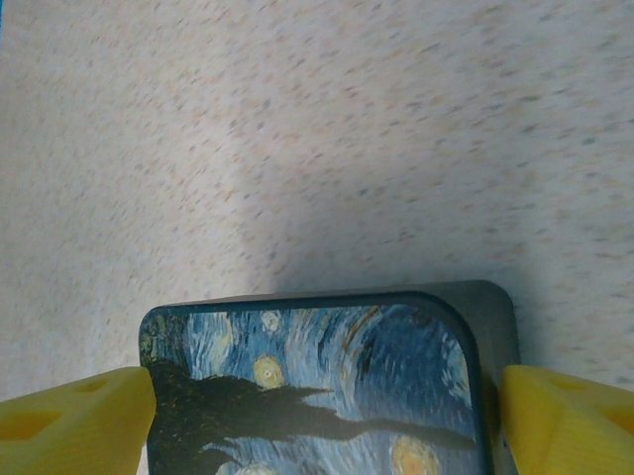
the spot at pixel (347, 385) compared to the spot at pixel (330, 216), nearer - the spot at pixel (347, 385)
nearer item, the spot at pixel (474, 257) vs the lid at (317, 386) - the lid at (317, 386)
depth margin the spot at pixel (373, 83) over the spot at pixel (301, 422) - 0.07 meters
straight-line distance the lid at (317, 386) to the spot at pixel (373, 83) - 0.14 meters
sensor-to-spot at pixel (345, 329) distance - 0.10 meters
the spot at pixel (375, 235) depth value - 0.18 meters
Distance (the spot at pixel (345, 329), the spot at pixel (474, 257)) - 0.08 meters
